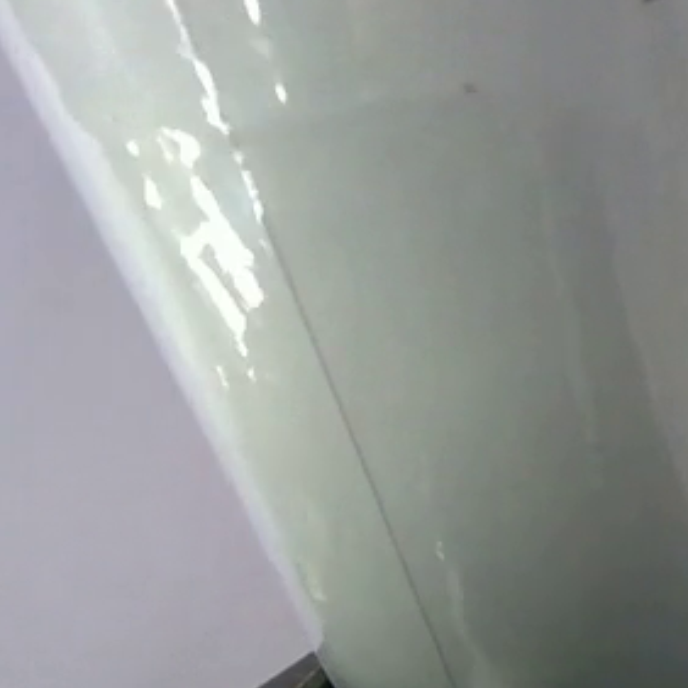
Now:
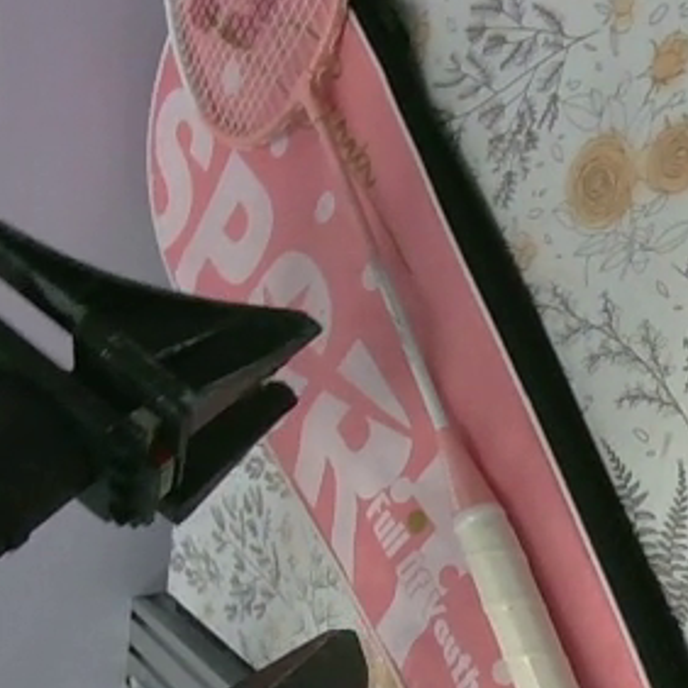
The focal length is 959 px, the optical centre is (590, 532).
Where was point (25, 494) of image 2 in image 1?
moved
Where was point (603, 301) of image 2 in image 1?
out of view
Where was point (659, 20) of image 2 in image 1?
out of view
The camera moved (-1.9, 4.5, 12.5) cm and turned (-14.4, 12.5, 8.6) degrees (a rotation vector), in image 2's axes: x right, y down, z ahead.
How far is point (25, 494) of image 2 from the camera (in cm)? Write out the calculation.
Same point in image 1: it moved, so can't triangulate
Depth ≈ 33.0 cm
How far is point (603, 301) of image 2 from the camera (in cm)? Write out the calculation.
Same point in image 1: out of view, so can't triangulate
Depth ≈ 40.8 cm
